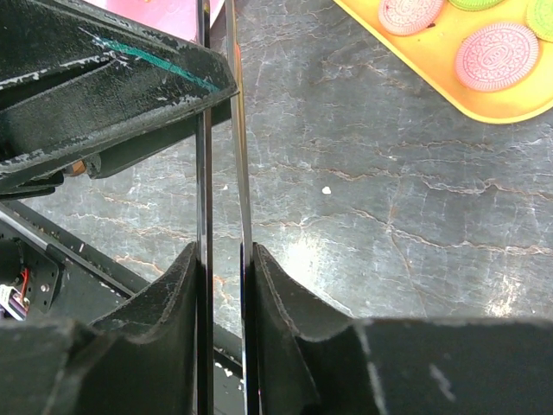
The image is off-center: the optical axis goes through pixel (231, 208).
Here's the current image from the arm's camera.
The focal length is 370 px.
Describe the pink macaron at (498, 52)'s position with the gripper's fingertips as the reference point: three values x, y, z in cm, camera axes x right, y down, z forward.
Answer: (17.6, -11.9, 9.0)
